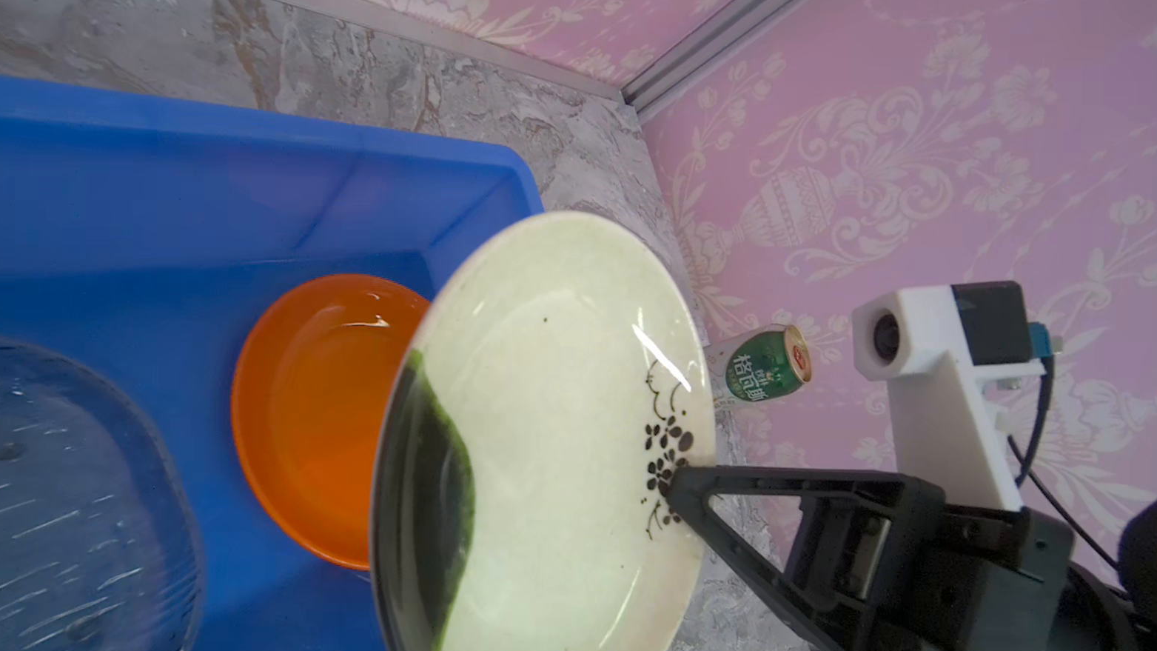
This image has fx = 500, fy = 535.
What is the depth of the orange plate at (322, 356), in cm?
24.0
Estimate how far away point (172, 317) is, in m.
0.23
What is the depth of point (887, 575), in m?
0.17
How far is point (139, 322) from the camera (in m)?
0.22
